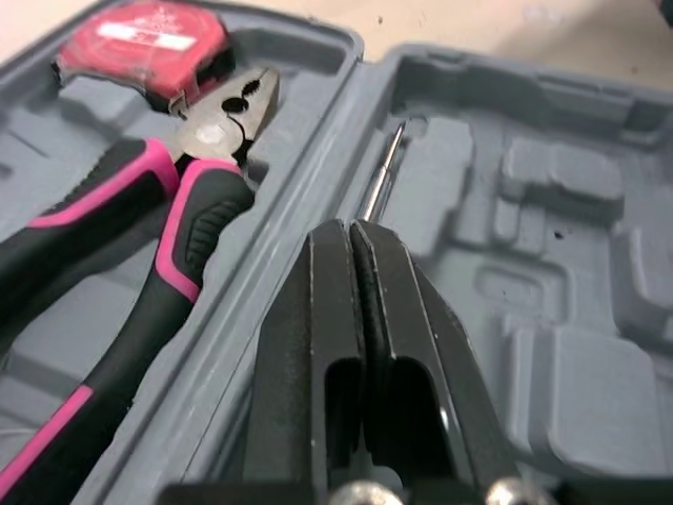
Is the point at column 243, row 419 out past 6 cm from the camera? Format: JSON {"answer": true}
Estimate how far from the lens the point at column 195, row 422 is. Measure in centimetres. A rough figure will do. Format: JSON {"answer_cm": 8}
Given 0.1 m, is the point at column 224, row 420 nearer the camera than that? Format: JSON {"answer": true}
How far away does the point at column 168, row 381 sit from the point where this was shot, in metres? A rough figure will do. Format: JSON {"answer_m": 0.09}
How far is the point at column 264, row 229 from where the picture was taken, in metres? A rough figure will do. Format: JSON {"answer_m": 0.11}
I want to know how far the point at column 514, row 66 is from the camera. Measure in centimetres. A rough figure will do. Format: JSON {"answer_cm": 15}
